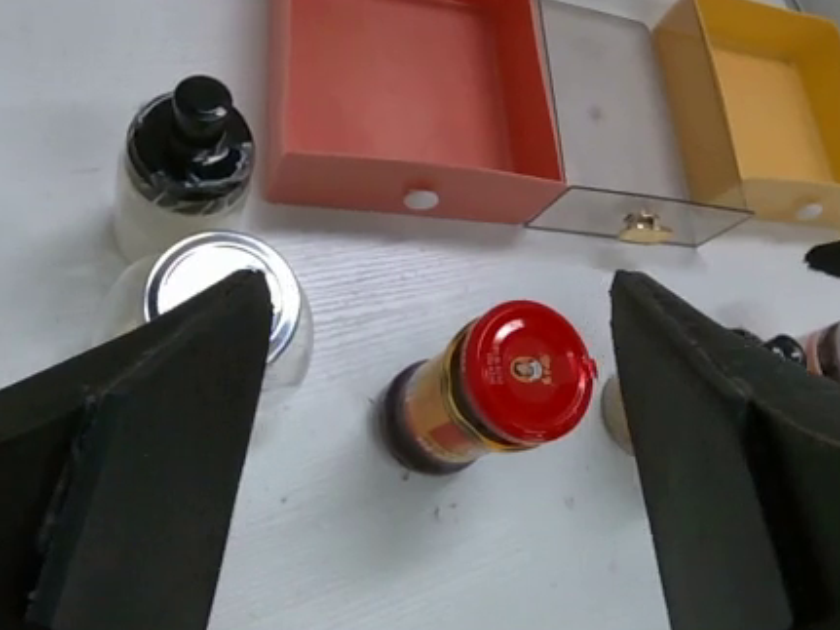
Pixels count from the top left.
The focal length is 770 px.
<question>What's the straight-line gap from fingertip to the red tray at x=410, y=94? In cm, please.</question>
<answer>41.3 cm</answer>
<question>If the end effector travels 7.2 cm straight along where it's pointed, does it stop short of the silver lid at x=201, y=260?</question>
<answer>yes</answer>
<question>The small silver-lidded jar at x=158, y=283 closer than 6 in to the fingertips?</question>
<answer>no</answer>
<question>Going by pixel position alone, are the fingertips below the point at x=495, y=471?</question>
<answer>no</answer>
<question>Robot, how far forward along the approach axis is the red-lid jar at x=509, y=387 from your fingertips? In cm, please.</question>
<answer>6.6 cm</answer>
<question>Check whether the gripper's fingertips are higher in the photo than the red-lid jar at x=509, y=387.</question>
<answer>yes</answer>
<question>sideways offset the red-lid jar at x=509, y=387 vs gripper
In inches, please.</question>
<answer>right: 0.9 in</answer>
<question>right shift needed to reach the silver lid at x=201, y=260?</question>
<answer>no</answer>
